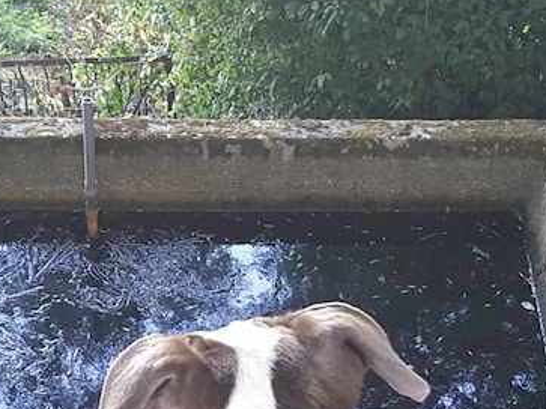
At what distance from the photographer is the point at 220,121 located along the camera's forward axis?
6.11m

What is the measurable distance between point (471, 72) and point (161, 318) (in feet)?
6.90

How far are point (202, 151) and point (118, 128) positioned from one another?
16.4 inches

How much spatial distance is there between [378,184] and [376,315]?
2.56ft

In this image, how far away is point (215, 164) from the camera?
19.8ft

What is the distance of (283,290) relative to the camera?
5721 millimetres

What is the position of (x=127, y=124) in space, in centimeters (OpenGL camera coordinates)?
(-70, 39, -600)

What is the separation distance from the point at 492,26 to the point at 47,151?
2.23 meters

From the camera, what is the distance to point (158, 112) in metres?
7.37

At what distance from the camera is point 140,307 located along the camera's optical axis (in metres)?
5.49

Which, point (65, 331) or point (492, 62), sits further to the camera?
point (492, 62)

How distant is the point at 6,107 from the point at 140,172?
162 centimetres

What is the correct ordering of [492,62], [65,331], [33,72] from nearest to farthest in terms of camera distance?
[65,331], [492,62], [33,72]

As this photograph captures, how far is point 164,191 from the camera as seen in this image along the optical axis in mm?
6081

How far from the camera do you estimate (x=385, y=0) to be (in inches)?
236

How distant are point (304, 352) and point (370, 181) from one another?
12.4 feet

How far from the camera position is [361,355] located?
241 centimetres

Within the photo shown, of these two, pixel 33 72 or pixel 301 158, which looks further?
pixel 33 72

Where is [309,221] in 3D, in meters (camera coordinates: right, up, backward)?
(0.17, -0.09, -6.17)

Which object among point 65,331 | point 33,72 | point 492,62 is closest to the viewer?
point 65,331

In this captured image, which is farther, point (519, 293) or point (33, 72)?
point (33, 72)

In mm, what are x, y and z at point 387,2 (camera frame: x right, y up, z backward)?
(529, 949, -6001)

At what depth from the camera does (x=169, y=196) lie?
20.0 ft
